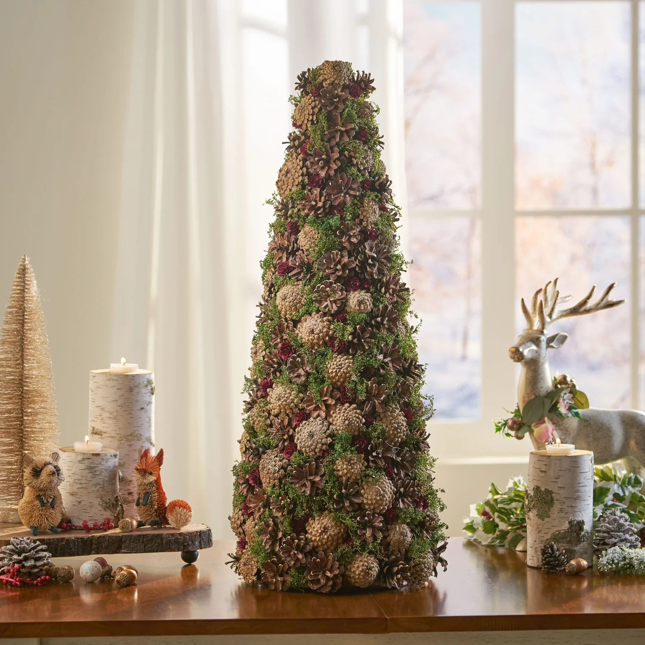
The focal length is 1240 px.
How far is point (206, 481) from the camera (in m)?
2.088
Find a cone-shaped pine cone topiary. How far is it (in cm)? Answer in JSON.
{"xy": [333, 366], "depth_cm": 149.2}
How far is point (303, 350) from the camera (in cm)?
151.1
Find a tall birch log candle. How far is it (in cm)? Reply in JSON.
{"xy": [124, 420], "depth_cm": 161.0}
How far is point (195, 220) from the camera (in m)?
2.105
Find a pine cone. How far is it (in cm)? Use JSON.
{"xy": [616, 531], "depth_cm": 162.9}
